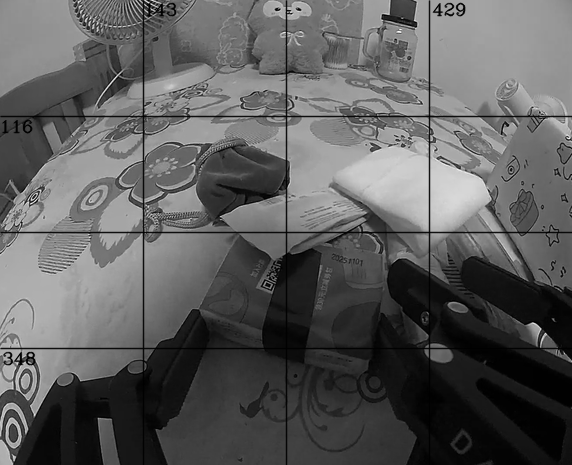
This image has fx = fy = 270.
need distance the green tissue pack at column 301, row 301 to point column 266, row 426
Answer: About 5.6 cm
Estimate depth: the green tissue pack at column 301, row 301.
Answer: About 10.6 cm
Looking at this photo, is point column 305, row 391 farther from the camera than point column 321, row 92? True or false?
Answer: False
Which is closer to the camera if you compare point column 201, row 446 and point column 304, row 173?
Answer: Point column 201, row 446
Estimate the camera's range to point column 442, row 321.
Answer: About 7.0 cm
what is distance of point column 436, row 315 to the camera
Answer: About 7.8 cm
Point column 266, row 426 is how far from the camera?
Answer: About 8.9 cm
